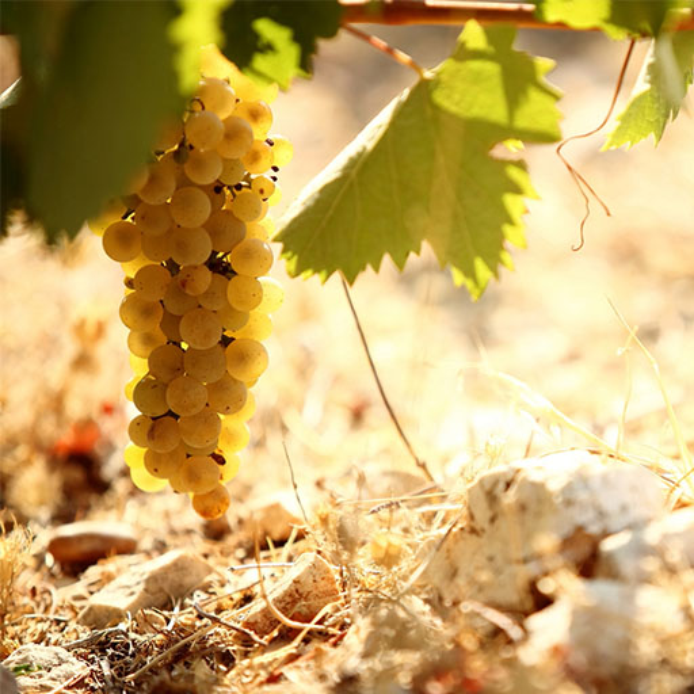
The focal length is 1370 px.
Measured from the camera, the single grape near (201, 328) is 20 inches away.
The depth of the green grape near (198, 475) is 21 inches.
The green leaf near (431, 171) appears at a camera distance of 20 inches.
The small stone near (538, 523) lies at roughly 19 inches from the camera.
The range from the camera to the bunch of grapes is 20 inches.
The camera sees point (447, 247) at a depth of 21 inches.
